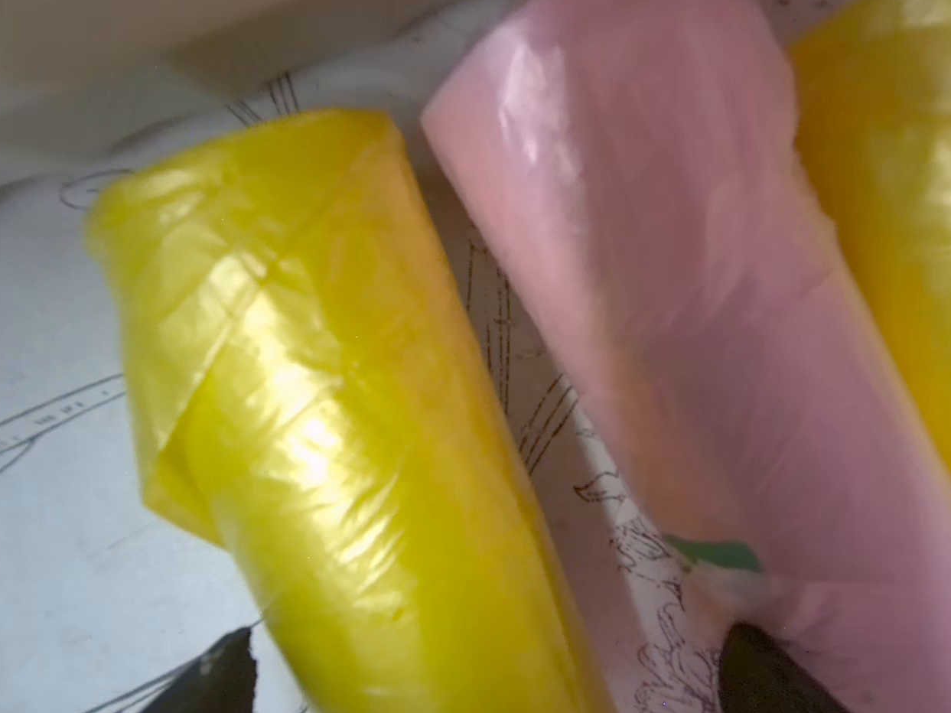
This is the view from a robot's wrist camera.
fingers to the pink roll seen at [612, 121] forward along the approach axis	0.5 inches
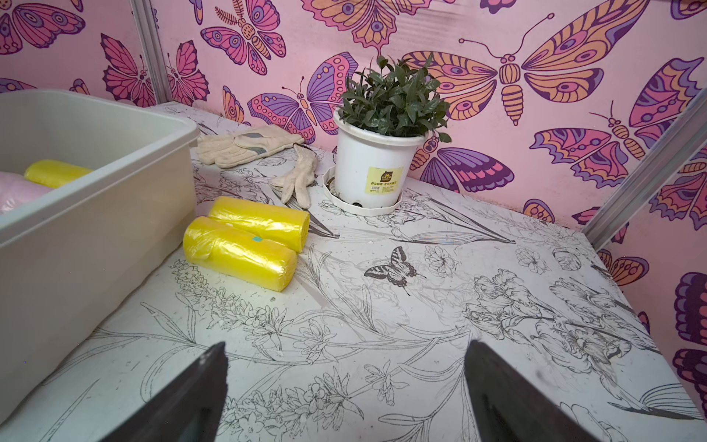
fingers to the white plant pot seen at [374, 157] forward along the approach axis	13.2 inches
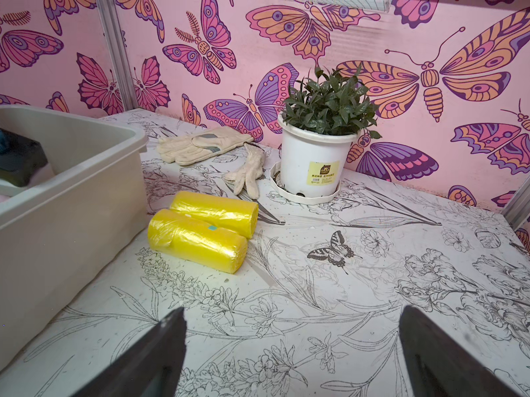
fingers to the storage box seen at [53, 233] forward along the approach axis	4.0 inches
